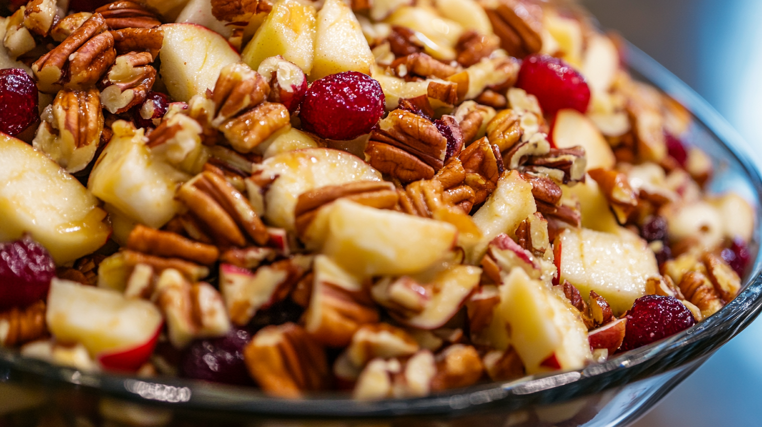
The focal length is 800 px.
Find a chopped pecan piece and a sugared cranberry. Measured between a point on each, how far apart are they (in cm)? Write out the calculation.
Chopped pecan piece: pixel (222, 210), depth ≈ 14.8 cm
Sugared cranberry: pixel (342, 106), depth ≈ 16.1 cm
Gap across the image ≈ 3.0 cm
Depth gap = 16.1 − 14.8 = 1.3 cm
Straight-line distance = √(gap across the image² + depth gap²) = √(3.0² + 1.3²) = 3.3 cm
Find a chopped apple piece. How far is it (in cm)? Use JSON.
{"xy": [385, 239], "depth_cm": 13.8}
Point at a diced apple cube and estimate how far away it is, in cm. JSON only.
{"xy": [607, 265], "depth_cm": 17.7}
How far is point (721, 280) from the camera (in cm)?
19.1
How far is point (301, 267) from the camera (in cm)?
14.4
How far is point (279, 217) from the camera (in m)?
0.149
